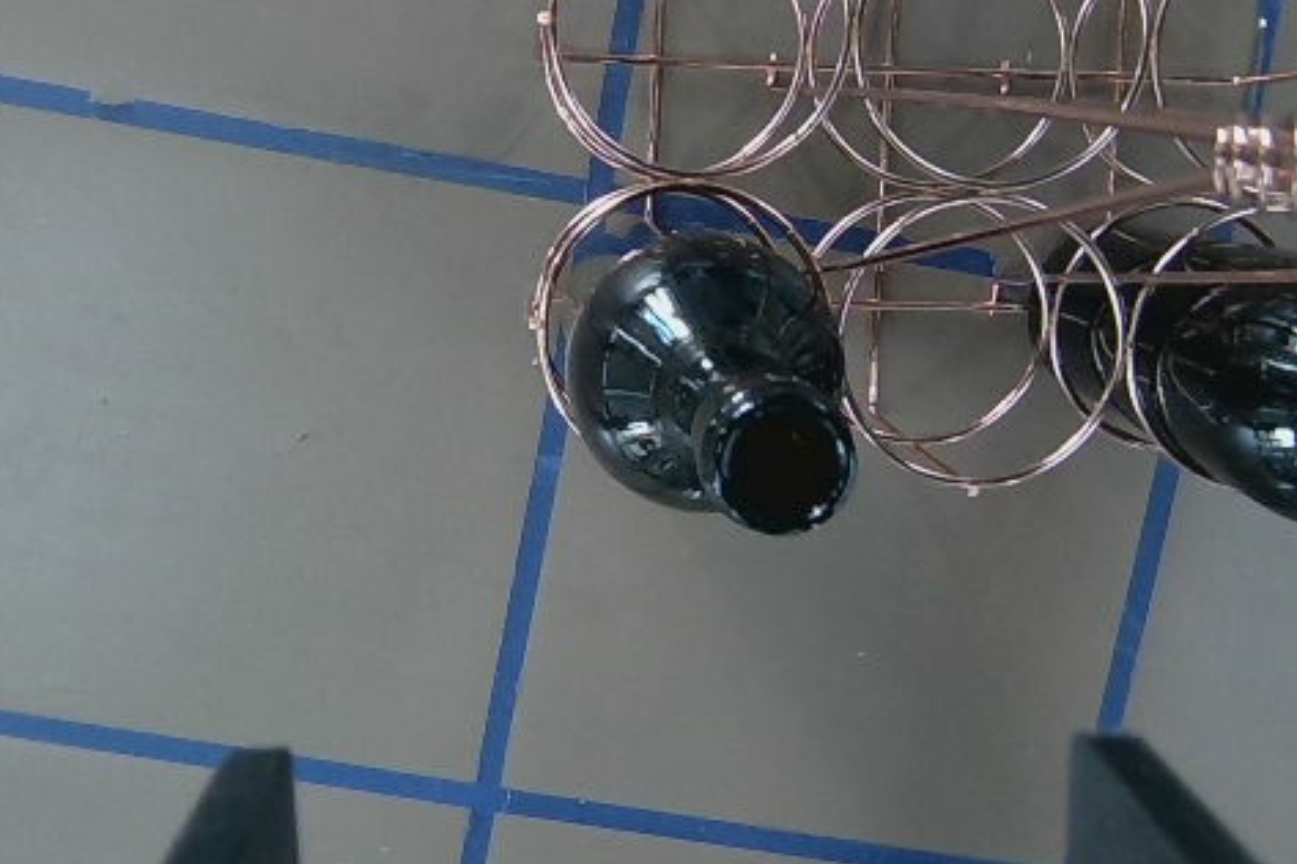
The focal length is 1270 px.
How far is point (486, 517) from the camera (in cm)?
48.1
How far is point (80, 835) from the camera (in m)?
0.487
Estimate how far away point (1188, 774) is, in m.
0.501
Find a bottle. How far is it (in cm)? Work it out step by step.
Location: (703, 346)
Opposite edges: (680, 507), (760, 244)
Apparent span = √((760 - 680)² + (507 - 244)²) = 275 px
True span ≈ 7.0 cm
Distance from the camera = focal length × true span / apparent span = 1270 × 7.0 / 275 = 32.3 cm
